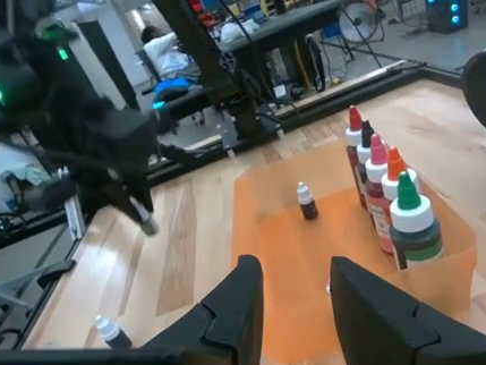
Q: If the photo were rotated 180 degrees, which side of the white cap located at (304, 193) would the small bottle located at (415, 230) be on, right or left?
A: Left
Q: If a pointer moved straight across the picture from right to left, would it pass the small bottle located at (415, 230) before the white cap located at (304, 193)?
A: Yes
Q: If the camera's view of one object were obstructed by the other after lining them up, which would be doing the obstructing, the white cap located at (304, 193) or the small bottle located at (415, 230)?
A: The small bottle
